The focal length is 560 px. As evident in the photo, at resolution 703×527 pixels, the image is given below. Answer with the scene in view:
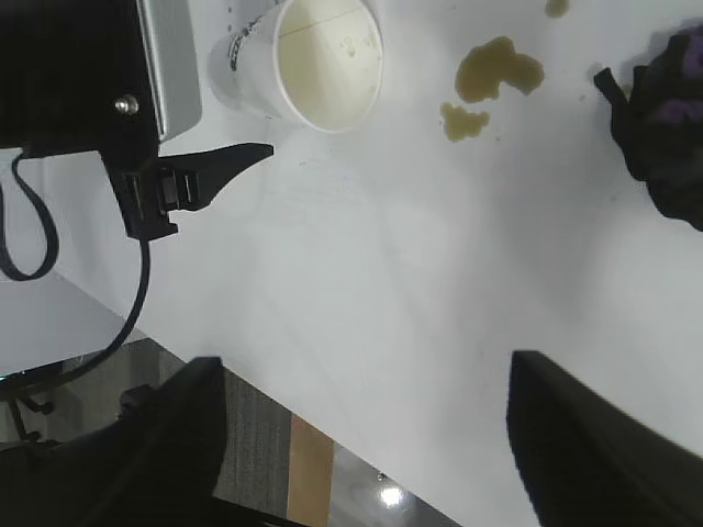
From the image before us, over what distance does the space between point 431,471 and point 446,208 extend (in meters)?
0.179

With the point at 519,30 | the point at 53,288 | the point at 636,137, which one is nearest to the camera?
the point at 636,137

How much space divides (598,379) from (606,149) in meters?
0.123

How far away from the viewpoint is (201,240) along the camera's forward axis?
0.526m

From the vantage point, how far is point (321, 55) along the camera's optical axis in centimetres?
41.1

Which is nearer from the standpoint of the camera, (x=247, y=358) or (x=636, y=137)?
(x=636, y=137)

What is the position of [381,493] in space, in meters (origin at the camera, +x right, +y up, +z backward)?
(0.019, -0.179, -0.419)

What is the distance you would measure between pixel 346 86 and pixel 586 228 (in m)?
0.192

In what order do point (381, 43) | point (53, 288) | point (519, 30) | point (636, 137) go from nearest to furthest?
point (636, 137), point (519, 30), point (381, 43), point (53, 288)

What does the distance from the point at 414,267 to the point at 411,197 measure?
0.154 feet

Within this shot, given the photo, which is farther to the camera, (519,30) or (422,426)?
(422,426)

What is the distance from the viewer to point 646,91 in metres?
0.237

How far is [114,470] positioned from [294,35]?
0.383 m

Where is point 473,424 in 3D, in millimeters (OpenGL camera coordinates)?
(75, -110, -359)

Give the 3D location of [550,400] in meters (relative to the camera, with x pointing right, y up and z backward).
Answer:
(0.034, -0.026, -0.098)

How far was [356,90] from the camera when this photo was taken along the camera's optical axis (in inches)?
15.47

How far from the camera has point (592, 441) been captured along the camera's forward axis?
0.083 metres

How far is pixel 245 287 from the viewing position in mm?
492

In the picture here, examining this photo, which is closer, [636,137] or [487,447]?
[636,137]

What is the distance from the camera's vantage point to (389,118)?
1.237ft

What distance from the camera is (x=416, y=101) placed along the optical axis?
14.27 inches

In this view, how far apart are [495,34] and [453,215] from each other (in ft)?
0.353

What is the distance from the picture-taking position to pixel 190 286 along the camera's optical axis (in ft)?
1.791
